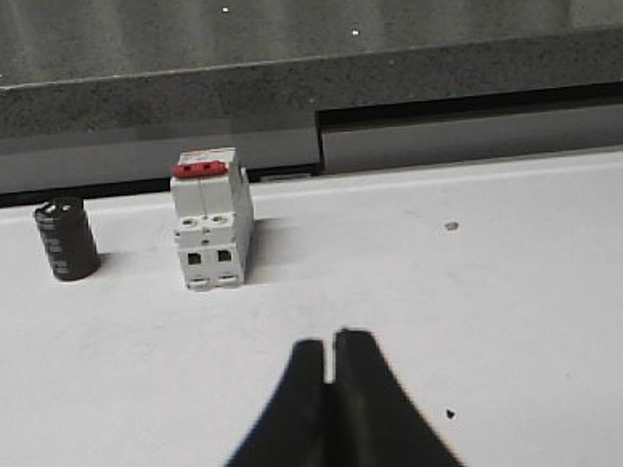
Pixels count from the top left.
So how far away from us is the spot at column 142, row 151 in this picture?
57.7 centimeters
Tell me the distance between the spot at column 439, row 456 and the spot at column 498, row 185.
48.3 centimeters
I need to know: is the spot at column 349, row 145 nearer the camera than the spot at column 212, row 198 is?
nope
